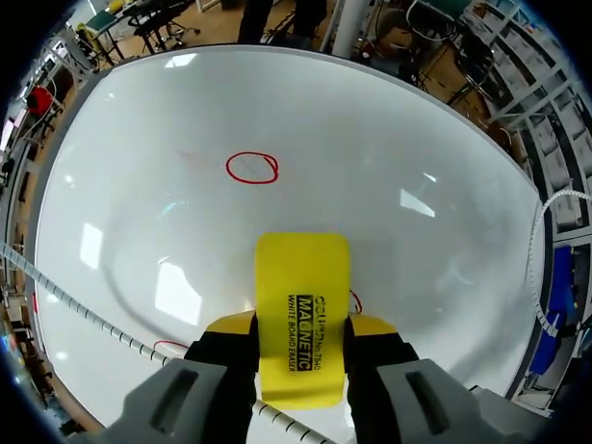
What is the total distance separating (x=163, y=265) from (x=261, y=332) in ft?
0.293

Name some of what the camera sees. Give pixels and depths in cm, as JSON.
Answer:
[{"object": "eraser", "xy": [301, 291], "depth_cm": 9.4}, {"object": "red circle", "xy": [250, 167], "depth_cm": 13.8}]

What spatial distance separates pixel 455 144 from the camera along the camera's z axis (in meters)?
0.157

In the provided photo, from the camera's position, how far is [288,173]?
0.455 feet

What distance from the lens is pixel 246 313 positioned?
9.4cm

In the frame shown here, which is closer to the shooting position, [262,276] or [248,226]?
[262,276]

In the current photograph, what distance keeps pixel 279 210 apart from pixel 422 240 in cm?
11.1

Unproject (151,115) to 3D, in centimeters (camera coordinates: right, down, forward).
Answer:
(-14.5, -10.8, 14.4)

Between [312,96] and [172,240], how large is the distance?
16.1 centimetres

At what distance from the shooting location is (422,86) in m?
0.853

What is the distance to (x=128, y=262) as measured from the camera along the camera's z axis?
120mm

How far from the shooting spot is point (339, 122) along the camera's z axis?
149mm

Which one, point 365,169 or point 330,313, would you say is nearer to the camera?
point 330,313

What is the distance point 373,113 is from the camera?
154 mm

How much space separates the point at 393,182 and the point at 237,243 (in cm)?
12.3

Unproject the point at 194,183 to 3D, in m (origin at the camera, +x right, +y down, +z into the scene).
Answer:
(-0.074, -0.028, 0.134)

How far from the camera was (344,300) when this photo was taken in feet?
0.308
